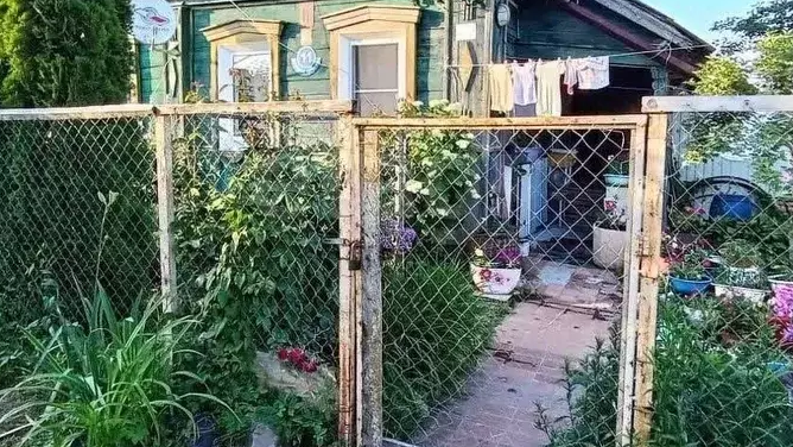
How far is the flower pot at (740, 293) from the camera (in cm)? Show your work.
Opposite edges: (713, 291), (765, 298)
Real span ≈ 22.2 cm
Span in pixels = √((765 - 713)² + (298 - 291)²) = 52 px
Focal length ≈ 560 px
Distance = focal length · real span / span in pixels = 560 · 22.2 / 52 = 239.1 cm
